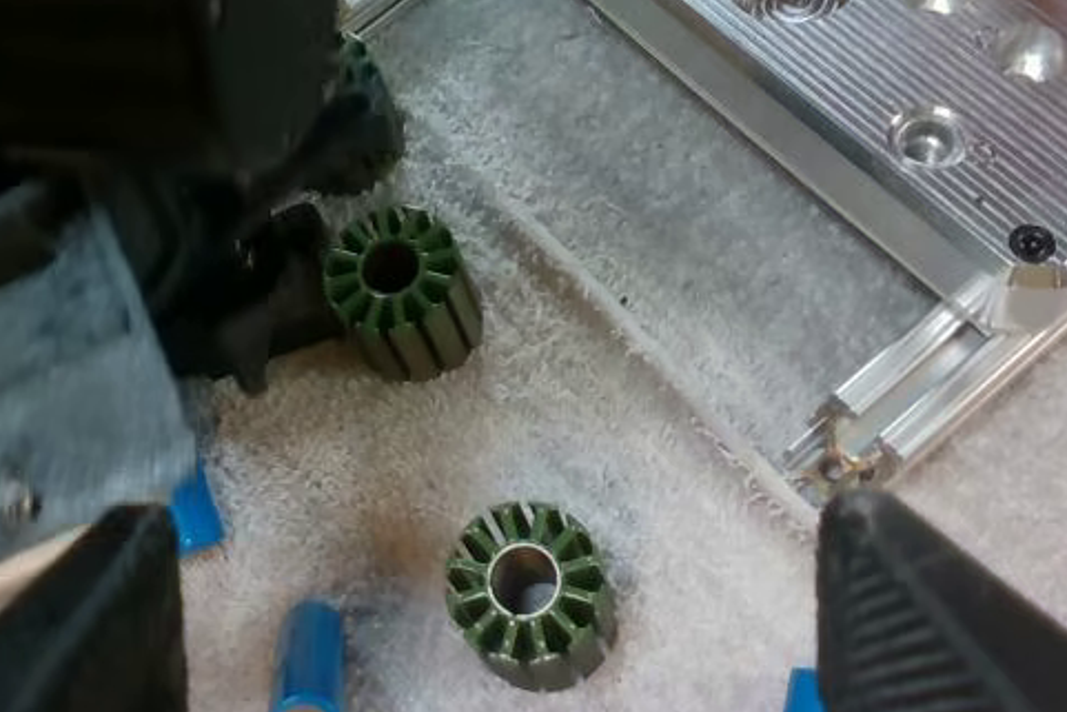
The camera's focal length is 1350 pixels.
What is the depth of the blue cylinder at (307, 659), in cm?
34.8
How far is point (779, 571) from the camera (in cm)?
36.3
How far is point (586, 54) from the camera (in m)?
0.453
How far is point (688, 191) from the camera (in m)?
0.421
